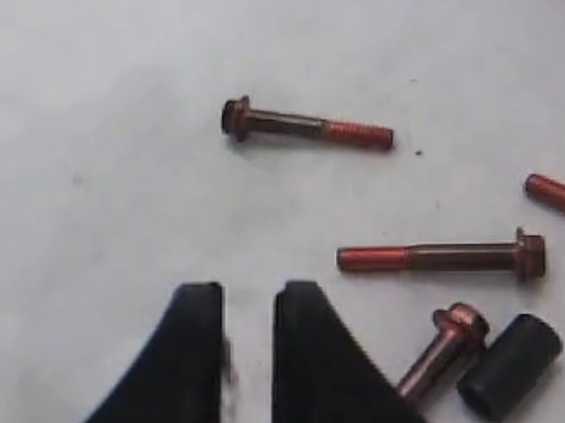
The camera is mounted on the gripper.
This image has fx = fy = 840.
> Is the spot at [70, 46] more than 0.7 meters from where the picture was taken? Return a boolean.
false
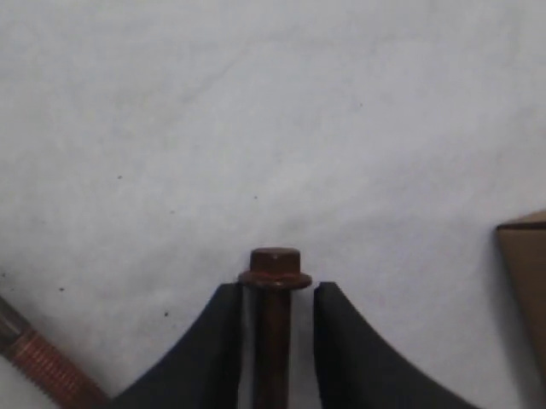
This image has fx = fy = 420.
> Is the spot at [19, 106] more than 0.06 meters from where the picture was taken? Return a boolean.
true
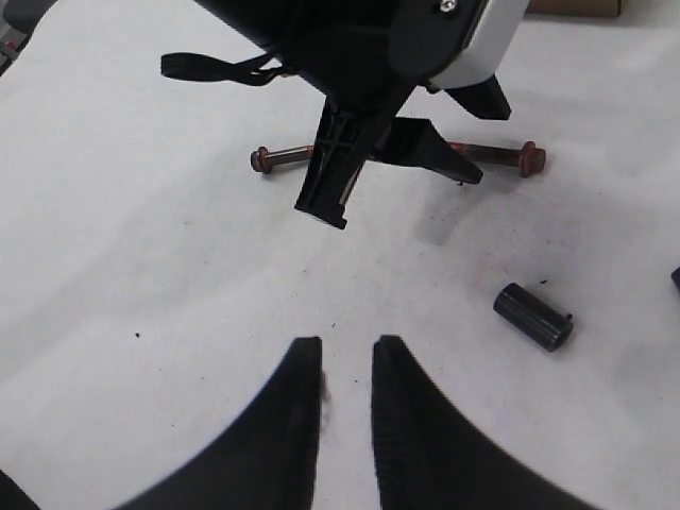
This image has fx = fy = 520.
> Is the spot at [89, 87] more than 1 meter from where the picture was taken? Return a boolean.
false
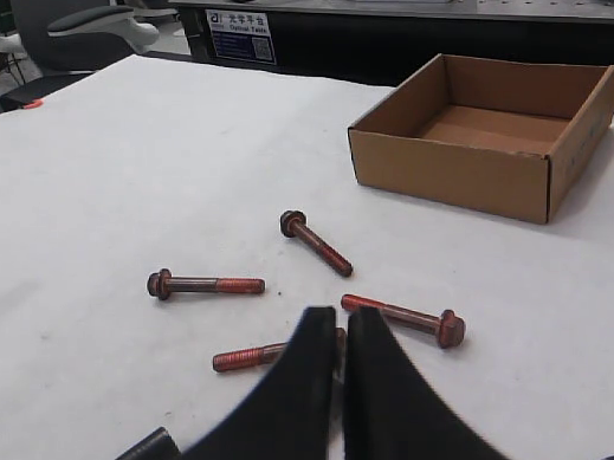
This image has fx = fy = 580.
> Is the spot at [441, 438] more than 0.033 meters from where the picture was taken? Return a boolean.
true
